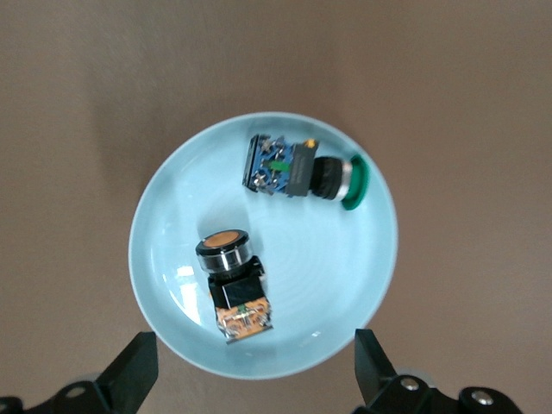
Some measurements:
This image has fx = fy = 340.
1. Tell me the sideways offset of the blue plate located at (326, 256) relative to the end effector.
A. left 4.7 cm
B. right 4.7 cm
B
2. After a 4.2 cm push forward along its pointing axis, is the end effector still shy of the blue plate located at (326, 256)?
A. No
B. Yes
B
